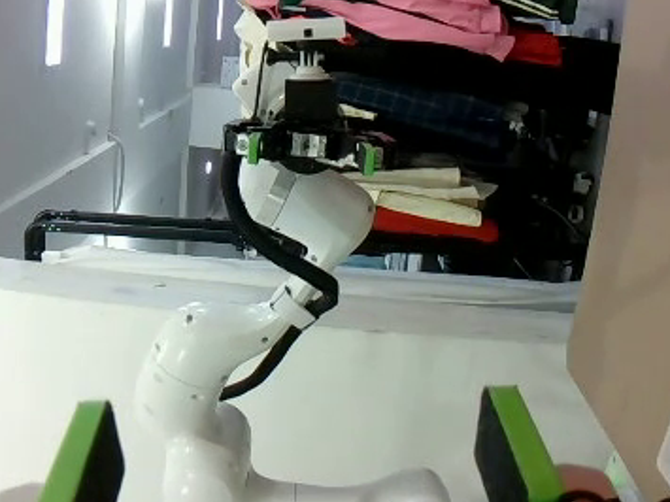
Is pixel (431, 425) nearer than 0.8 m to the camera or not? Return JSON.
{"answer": false}
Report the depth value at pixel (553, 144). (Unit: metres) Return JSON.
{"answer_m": 3.08}
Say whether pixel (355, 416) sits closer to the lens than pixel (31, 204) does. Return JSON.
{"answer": true}
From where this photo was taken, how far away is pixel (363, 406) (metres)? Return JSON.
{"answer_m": 2.06}
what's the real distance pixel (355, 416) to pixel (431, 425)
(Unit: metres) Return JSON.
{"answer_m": 0.24}
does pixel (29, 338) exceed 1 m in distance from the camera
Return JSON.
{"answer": true}
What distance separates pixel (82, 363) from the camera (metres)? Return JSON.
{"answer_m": 1.88}
